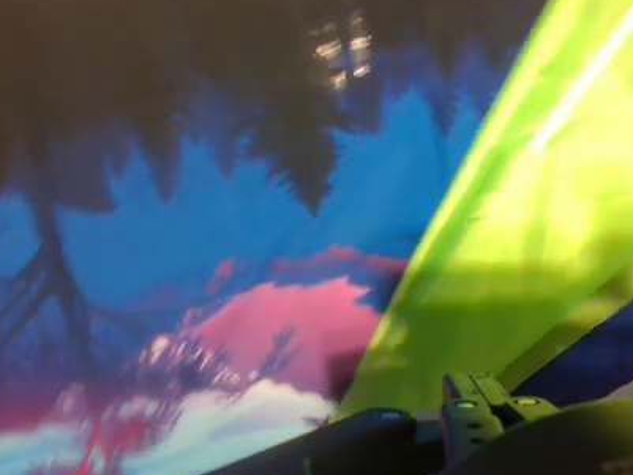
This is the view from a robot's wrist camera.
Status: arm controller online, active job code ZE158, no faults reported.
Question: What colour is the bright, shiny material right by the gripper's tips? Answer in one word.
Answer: Yellow-green

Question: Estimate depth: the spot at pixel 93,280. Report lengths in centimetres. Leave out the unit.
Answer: 43.3

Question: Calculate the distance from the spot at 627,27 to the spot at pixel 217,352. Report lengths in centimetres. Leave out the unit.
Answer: 30.5

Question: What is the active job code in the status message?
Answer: It is ZE158.

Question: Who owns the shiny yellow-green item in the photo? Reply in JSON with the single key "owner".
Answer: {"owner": "can't tell from the photo"}

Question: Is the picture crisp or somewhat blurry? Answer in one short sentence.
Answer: The picture is somewhat blurry.

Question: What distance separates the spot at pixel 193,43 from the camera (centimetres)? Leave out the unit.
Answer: 41.3

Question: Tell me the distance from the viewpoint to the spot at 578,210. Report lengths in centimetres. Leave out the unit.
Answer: 41.4

